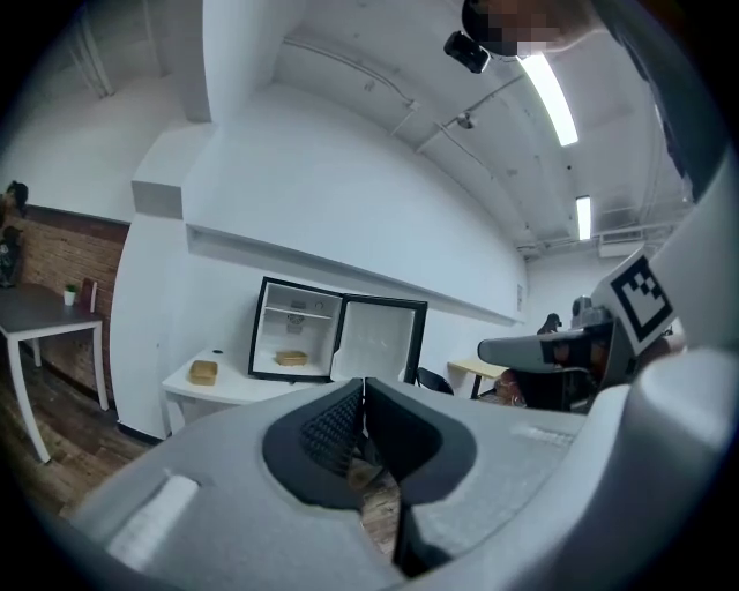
- which farther the point at [493, 274] vs the point at [343, 204]: The point at [493, 274].
- range to the point at [484, 234]: 2.3 m.
- deeper of the point at [249, 263] and the point at [337, 186]: The point at [337, 186].
- camera depth of the point at [312, 319]: 1.0 m.
- distance the point at [249, 263] to the point at [337, 186]: 0.8 m.
- the point at [492, 322] z-depth: 2.6 m.
- the point at [312, 319] ↔ the point at [493, 274] distance: 2.8 m.
